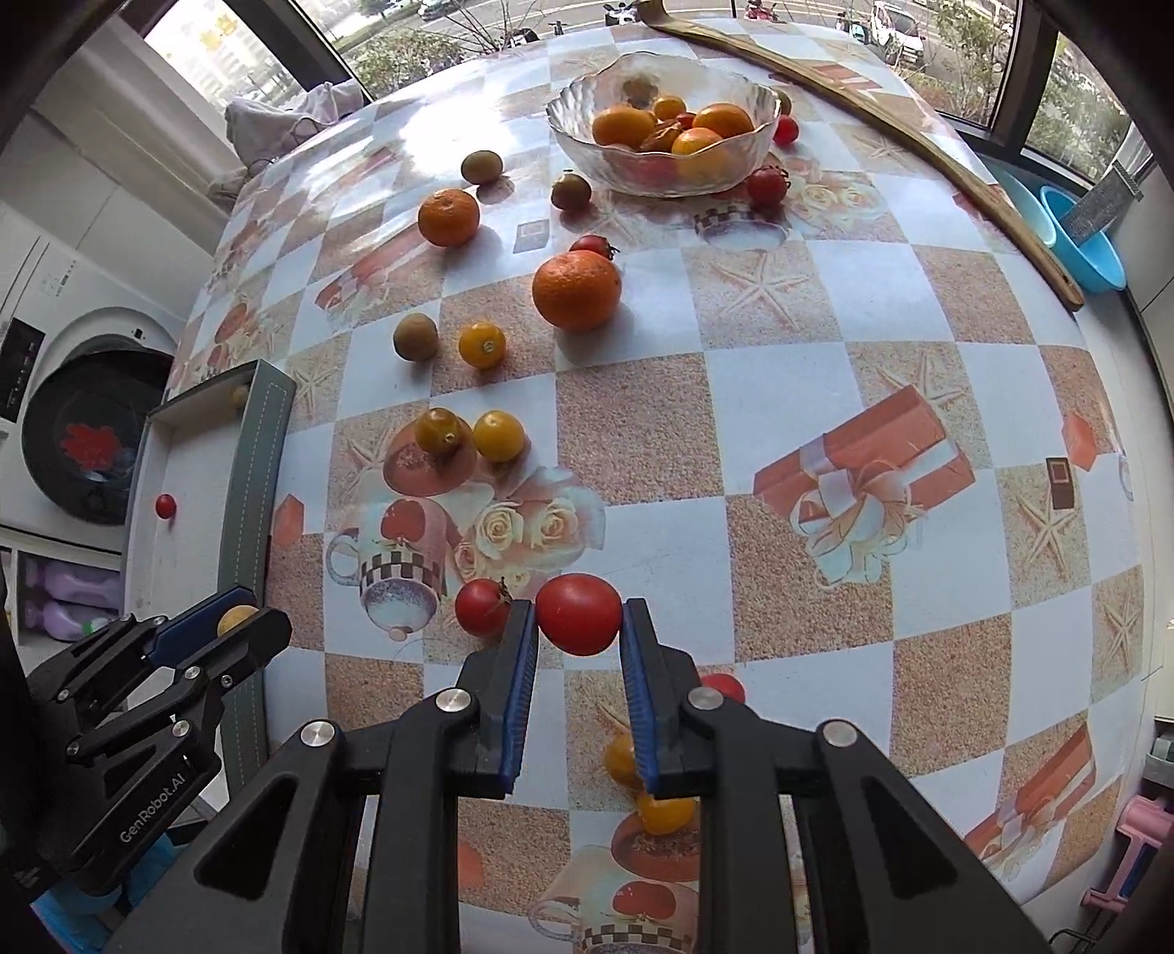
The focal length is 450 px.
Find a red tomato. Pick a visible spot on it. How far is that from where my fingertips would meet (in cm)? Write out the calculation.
Where the fingertips would meet: pixel (579, 625), depth ~ 12.9 cm
Red tomato: pixel (577, 607), depth ~ 10.6 cm
Ahead = object depth - fingertip depth = 10.6 - 12.9 = -2.3 cm
Right of the fingertips ~ -0.1 cm
Down from the fingertips ~ -1.1 cm
Distance = sqrt(ahead**2 + right**2 + down**2) = sqrt((-2.3)**2 + (-0.1)**2 + (-1.1)**2) = 2.6 cm
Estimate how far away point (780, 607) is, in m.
0.15
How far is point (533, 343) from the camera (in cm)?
20.3
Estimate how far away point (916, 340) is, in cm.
15.4
